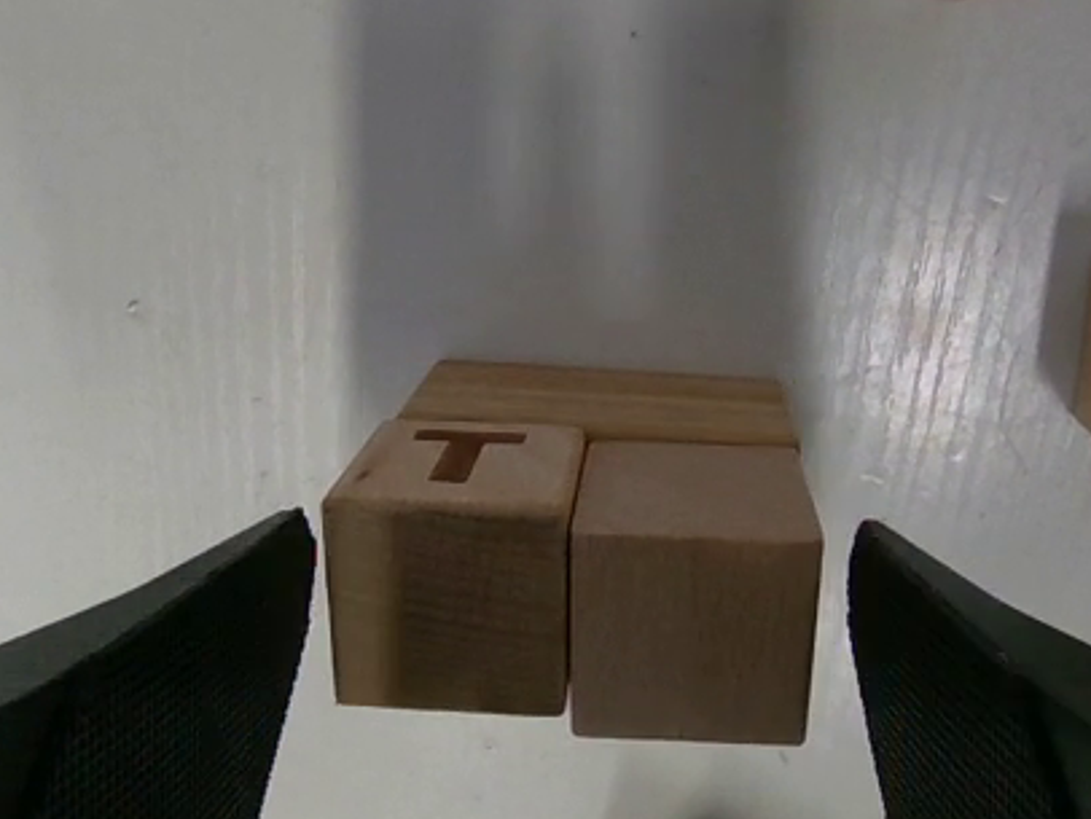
gripper opening for the plain cube: 1 inch
the plain cube camera range: 5 inches
